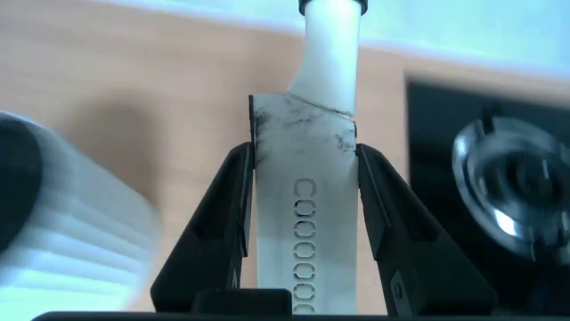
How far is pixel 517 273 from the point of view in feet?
1.34

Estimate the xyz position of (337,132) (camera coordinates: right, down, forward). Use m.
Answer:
(0.026, -0.013, 0.141)

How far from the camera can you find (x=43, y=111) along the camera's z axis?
19.66 inches

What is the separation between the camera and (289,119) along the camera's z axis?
13.9cm

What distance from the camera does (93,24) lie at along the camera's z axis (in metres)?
0.60

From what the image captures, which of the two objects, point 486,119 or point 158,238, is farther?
point 486,119

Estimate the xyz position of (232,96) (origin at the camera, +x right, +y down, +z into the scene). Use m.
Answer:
(-0.094, -0.115, 0.528)

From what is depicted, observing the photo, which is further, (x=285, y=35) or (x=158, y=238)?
(x=285, y=35)

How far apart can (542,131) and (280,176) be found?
1.894 feet

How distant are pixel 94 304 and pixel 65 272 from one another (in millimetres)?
69

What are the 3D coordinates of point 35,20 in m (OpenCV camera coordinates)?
(-0.528, -0.296, 0.610)

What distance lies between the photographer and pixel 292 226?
14.2 centimetres

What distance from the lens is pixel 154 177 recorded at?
1.459ft

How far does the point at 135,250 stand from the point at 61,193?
0.13 metres

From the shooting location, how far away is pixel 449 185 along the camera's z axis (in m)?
0.46

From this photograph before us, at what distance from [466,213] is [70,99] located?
0.69 m

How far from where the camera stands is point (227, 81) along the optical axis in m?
0.55

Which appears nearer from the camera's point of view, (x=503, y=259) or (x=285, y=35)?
(x=503, y=259)

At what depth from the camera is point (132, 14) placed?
59.4 centimetres

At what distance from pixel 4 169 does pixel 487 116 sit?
0.66 metres

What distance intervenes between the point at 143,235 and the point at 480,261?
1.512ft
